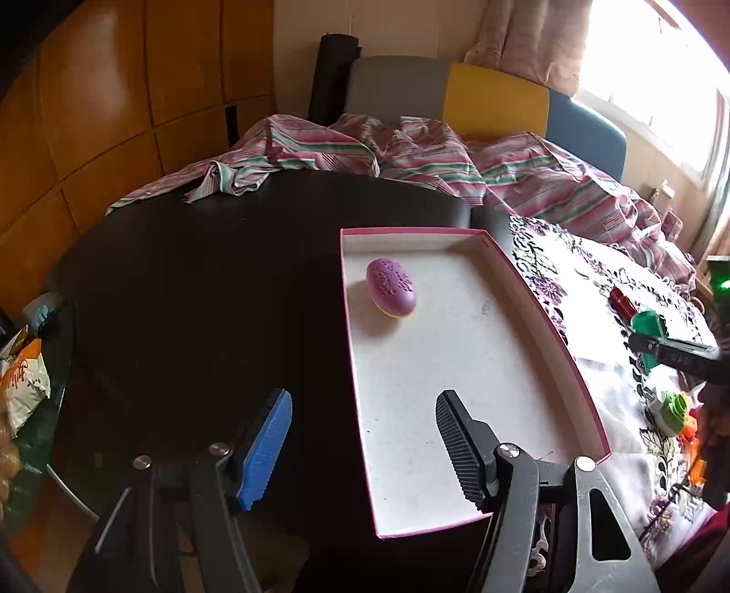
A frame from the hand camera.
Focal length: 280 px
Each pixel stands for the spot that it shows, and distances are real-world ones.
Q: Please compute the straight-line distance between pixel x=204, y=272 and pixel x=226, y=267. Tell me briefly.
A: Best guess: 32 millimeters.
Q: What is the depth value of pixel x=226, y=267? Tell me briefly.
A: Roughly 316 millimeters.
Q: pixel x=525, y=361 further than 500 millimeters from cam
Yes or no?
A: no
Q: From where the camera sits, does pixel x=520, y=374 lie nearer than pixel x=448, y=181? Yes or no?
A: yes
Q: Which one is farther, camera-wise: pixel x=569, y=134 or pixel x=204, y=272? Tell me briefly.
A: Probably pixel x=569, y=134.
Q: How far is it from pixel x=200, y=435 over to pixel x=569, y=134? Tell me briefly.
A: Close to 1234 millimeters.
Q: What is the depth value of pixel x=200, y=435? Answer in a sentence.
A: It's roughly 181 millimeters from the lens.
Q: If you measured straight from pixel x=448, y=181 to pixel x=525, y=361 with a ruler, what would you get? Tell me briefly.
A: Just about 518 millimeters.
